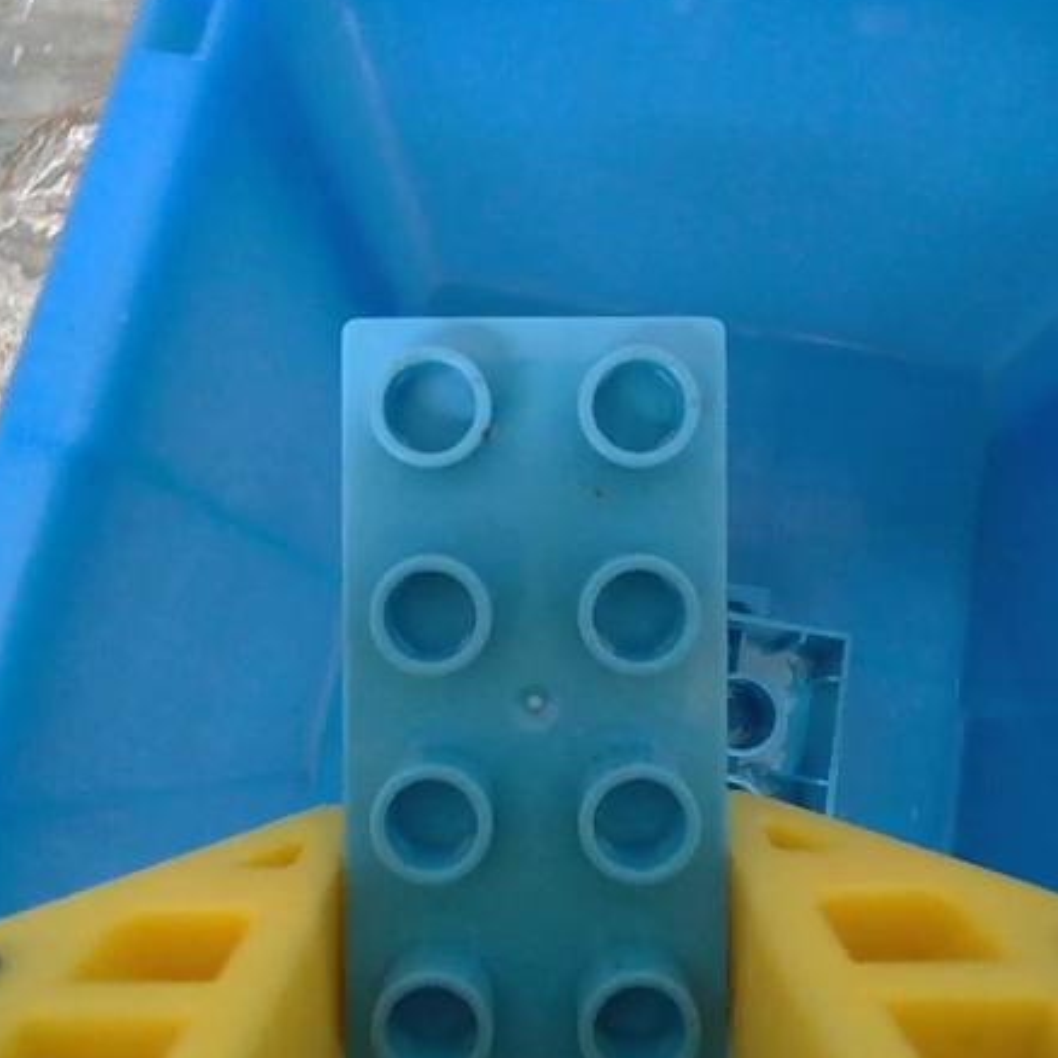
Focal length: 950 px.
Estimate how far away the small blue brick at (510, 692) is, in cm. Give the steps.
Real span ≈ 3.0 cm
Edges: (346, 692), (723, 692)
Span in pixels = 723 − 346 = 377 px
Depth = focal length × real span / span in pixels = 950 × 3.0 / 377 = 7.6 cm
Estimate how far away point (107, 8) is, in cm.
24.7
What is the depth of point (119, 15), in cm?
24.6
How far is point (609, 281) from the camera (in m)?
0.197
